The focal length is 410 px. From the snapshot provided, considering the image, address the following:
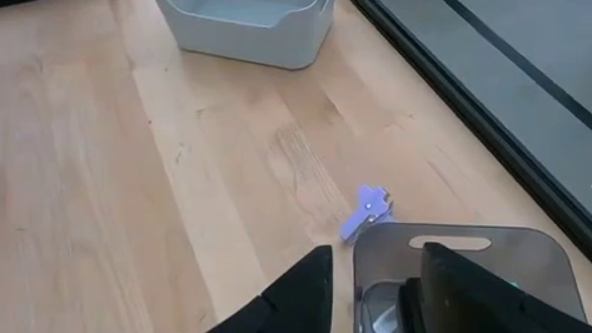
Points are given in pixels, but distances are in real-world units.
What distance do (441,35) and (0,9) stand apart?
67.27 inches

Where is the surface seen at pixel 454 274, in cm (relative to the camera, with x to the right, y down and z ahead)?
(3.3, 2.2, 8.0)

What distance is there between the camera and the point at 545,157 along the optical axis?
1401 mm

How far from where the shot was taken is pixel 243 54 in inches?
19.39

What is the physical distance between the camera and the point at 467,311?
0.238ft

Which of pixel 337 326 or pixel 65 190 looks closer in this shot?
pixel 337 326

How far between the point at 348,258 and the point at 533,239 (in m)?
0.146

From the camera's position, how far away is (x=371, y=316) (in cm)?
30.6

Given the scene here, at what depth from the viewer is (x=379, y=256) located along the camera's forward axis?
30.0 centimetres

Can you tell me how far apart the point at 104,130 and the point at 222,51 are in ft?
0.521

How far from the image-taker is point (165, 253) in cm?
35.5

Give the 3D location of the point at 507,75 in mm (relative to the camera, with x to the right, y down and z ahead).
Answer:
(909, -391, 1680)

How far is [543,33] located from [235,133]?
1974 millimetres

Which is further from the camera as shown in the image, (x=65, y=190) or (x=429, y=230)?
(x=65, y=190)

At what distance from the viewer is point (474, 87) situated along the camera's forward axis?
1.647 metres

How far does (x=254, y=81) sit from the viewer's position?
48.2 cm

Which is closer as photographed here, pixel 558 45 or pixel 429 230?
pixel 429 230

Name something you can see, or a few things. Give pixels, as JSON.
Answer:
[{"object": "clear smoky plastic bin", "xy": [523, 258]}]
